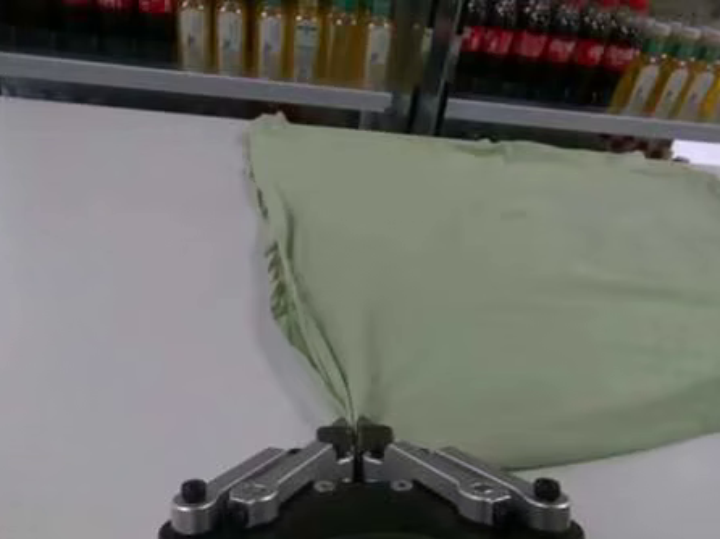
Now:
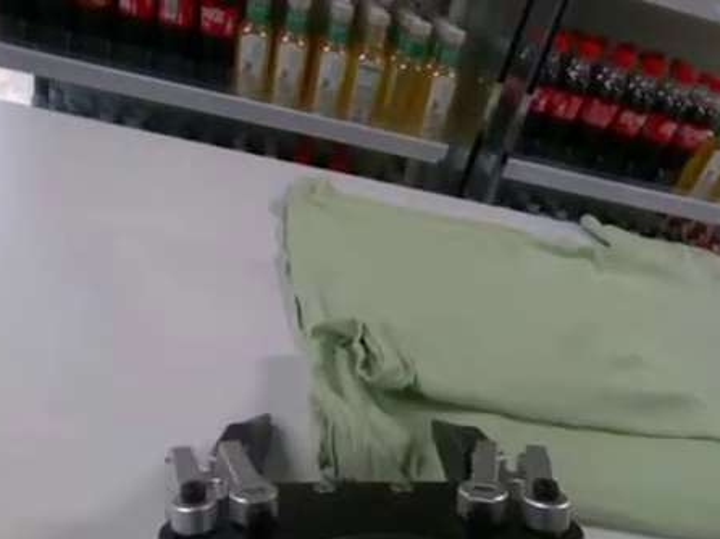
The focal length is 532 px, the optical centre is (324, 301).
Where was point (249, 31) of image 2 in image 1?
[187, 6]
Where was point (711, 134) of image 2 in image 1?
[637, 53]
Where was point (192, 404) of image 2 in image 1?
[167, 304]
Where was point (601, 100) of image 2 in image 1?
[530, 32]
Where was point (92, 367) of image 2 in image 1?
[84, 287]
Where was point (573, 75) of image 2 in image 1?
[501, 10]
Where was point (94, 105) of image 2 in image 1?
[48, 97]
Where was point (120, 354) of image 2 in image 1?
[105, 276]
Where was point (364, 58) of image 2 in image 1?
[300, 19]
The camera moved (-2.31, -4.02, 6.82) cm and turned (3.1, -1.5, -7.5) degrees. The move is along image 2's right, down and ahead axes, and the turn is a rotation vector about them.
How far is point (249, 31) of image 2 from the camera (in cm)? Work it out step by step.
Same point in image 1: (187, 6)
Lens distortion: small
Corrected for the turn = (187, 6) rotated by (-3.1, 1.5, 7.5) degrees = (242, 30)
Parallax in x = 242 - 249 = -7 px, too small to triangulate
Depth by eye: about 92.6 cm
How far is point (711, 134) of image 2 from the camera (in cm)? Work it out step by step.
Same point in image 1: (637, 53)
Lens distortion: small
Corrected for the turn = (637, 53) rotated by (-3.1, 1.5, 7.5) degrees = (677, 127)
Parallax in x = 677 - 711 = -34 px
Pixels from centre = 677 - 324 = 353 px
Depth = (focal length * move right - pixels from centre * move ahead) / parallax = (532 * (-2.31) - 353 * 6.82) / (-34) = (-1228.92 - 2407.46) / (-34) = -3636.38 / (-34) = 107.0 cm
